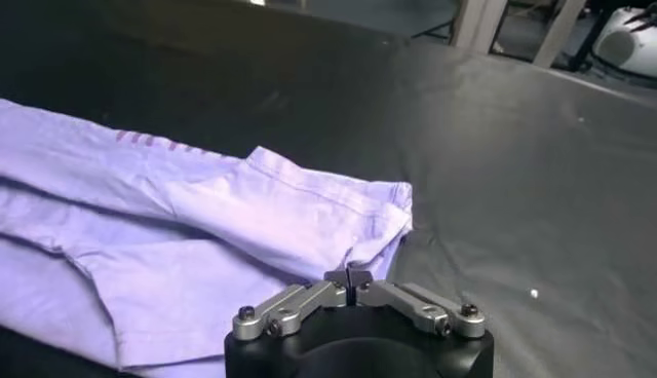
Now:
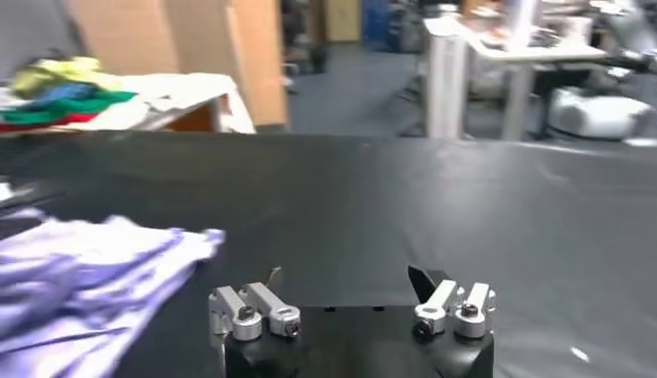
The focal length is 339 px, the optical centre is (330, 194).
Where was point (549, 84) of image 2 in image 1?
[615, 3]
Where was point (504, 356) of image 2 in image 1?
[465, 288]
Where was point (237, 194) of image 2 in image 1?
[236, 78]
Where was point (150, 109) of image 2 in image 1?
out of view
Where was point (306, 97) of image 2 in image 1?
out of view
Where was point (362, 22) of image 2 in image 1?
out of view
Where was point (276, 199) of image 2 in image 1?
[277, 91]
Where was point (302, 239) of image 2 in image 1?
[297, 140]
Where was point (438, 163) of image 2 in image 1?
[457, 81]
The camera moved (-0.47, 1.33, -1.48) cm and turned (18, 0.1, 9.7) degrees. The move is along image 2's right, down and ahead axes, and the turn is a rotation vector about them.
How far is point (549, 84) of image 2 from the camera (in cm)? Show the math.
In image 1: (615, 3)
Lens distortion: small
Without the rotation = (615, 3) rotated by (-18, -0.1, -9.7) degrees = (554, 88)
Shift in x = 554 - 549 = 5 px, too small to triangulate
Depth by eye ≈ 205.4 cm
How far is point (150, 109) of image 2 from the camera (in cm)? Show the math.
In image 1: out of view, so can't triangulate
Depth by eye ≈ 95.4 cm
